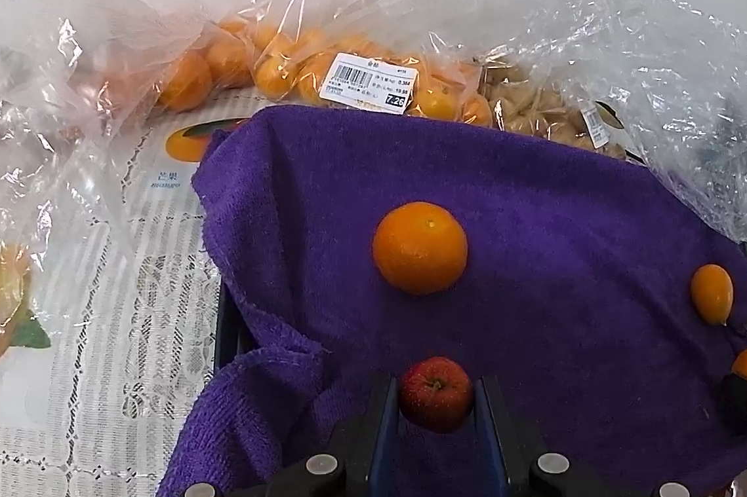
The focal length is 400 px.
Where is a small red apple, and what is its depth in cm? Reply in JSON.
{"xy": [435, 399], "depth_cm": 11.2}
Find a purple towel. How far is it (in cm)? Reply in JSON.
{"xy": [570, 304], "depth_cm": 20.0}
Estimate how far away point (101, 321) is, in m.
0.13
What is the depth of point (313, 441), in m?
0.13
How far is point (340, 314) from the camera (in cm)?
15.9
